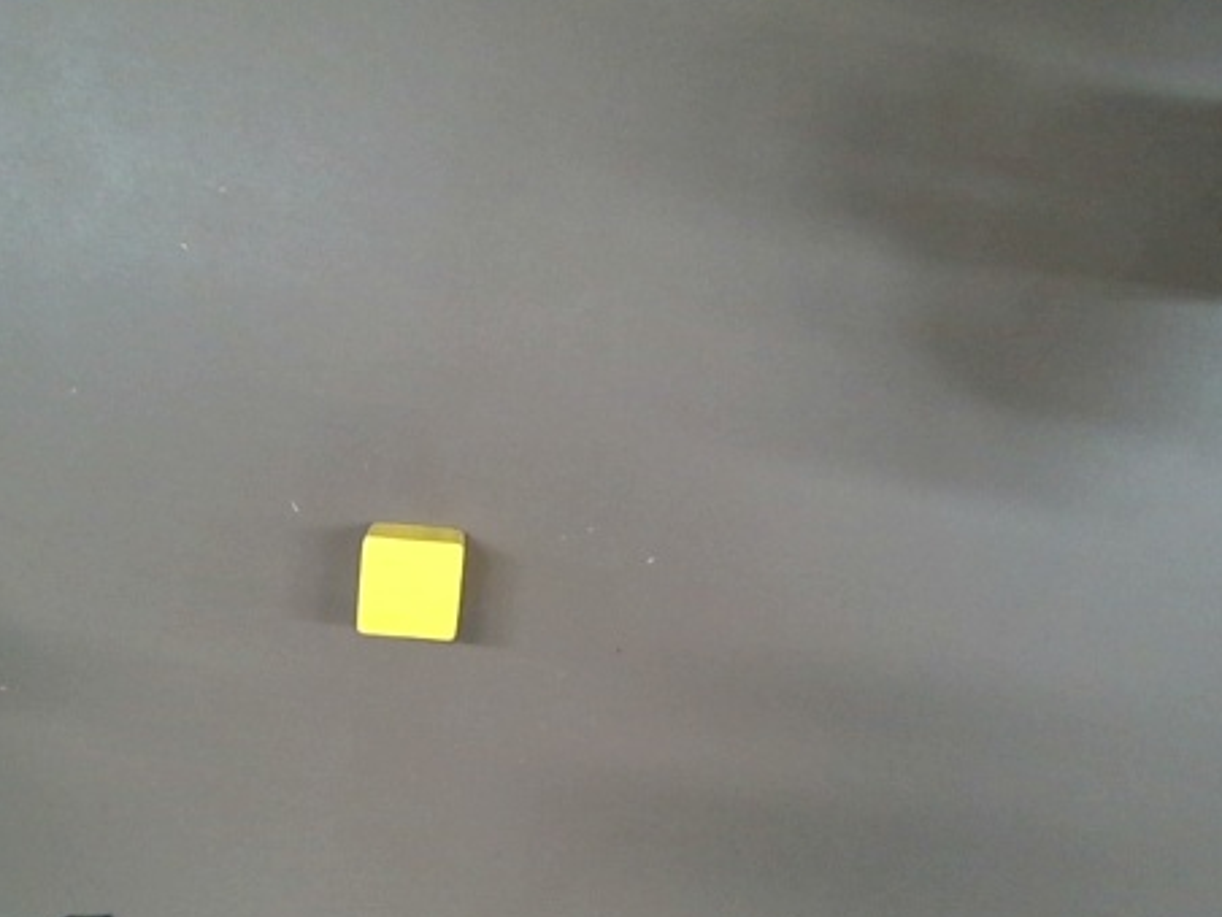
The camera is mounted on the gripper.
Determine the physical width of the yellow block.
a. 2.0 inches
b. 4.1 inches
a. 2.0 inches
